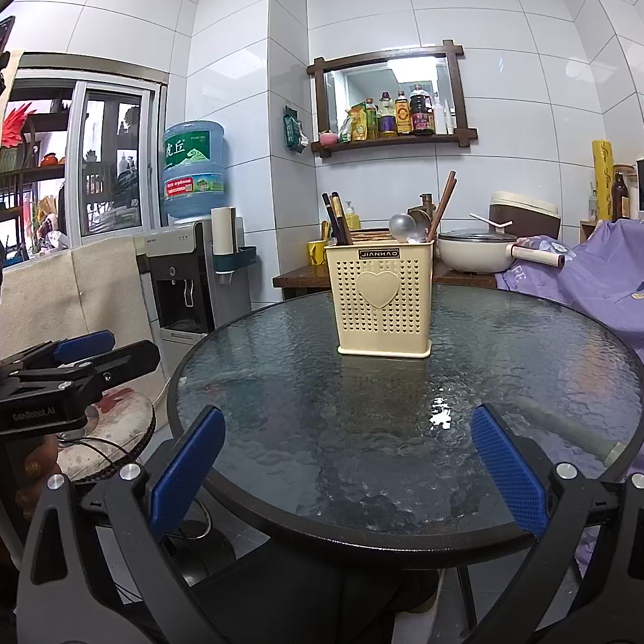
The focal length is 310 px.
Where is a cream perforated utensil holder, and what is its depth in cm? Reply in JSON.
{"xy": [378, 282], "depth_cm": 40.1}
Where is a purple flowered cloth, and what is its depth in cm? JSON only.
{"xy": [609, 284], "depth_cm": 64.3}
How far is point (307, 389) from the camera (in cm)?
36.7
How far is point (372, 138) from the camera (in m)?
1.207
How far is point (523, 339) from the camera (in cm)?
44.3
